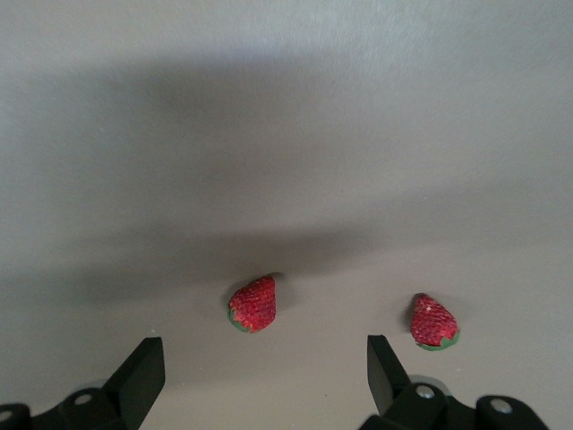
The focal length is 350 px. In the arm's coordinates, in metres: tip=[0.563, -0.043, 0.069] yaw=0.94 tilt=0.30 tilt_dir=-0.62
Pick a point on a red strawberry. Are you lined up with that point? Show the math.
Red strawberry: at (252, 305)
Spot straight below the gripper: (270, 260)
Error right in the picture ≈ -0.012 m
Error up in the picture ≈ -0.021 m
Picture right, in the arm's axes = (cos(yaw), sin(yaw)) = (cos(0.94), sin(0.94)) = (0.590, 0.808)
Picture up, in the arm's axes = (-sin(yaw), cos(yaw)) = (-0.808, 0.590)
Move = error right * picture right + error up * picture up = -0.012 * (0.590, 0.808) + (-0.021) * (-0.808, 0.590) = (0.010, -0.022) m
Goal = tip + move = (0.563, -0.043) + (0.010, -0.022) = (0.573, -0.065) m
Length of the move = sqrt(0.010^2 + (-0.022)^2) = 0.024 m
Lined up (within 0.02 m)? 0.024 >= 0.02, so no
